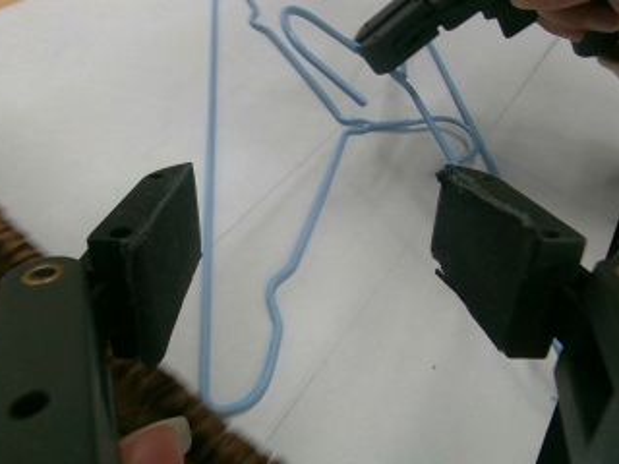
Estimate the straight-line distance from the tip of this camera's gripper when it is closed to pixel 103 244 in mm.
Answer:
50

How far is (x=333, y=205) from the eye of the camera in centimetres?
27.8

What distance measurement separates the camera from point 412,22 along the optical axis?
22.4 cm

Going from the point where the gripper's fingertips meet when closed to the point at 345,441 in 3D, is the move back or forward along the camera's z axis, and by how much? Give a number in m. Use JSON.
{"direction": "forward", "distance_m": 0.091}

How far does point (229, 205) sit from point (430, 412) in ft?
0.537

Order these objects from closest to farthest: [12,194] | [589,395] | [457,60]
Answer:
[589,395] < [12,194] < [457,60]

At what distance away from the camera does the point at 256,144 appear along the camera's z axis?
29.9cm

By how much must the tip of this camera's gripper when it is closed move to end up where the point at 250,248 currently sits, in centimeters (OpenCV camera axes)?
(-3.5, 1.4, 14.3)

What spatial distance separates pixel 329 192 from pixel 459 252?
18.8cm

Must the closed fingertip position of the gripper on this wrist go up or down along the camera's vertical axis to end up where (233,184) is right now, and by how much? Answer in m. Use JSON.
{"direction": "up", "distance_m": 0.027}

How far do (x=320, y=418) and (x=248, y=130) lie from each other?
0.201 m

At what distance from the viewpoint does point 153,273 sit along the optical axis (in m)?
0.080

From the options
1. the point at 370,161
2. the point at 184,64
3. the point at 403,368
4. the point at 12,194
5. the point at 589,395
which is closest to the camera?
the point at 589,395

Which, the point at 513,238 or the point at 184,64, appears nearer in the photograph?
the point at 513,238

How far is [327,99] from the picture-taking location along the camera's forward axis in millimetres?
335

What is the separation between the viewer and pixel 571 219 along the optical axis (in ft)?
0.988

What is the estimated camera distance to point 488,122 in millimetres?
349

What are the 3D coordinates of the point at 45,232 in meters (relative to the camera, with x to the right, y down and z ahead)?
(-0.153, 0.001, 0.235)

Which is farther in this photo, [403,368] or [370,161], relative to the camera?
[370,161]

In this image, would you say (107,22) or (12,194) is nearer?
(12,194)

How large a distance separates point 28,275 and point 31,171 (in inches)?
9.04

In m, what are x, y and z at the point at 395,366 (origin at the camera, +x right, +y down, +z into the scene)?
(0.045, 0.071, 0.224)

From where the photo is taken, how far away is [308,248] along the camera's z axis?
25.7 cm

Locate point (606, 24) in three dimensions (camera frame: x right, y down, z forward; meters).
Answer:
(0.158, -0.111, 0.231)

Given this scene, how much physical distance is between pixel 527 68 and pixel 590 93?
59 mm

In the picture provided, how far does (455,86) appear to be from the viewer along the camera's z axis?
0.371 meters

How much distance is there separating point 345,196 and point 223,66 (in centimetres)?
15.9
